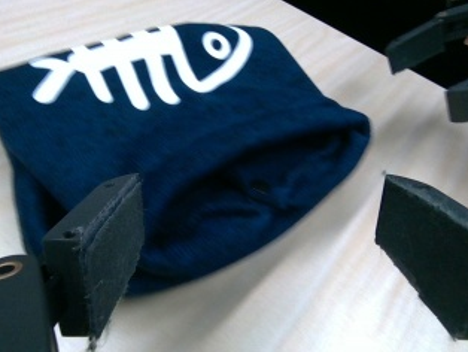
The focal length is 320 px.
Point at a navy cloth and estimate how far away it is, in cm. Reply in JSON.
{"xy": [185, 103], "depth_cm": 20.2}
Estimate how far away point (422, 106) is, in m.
0.325
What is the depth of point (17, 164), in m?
0.161
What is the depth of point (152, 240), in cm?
13.1
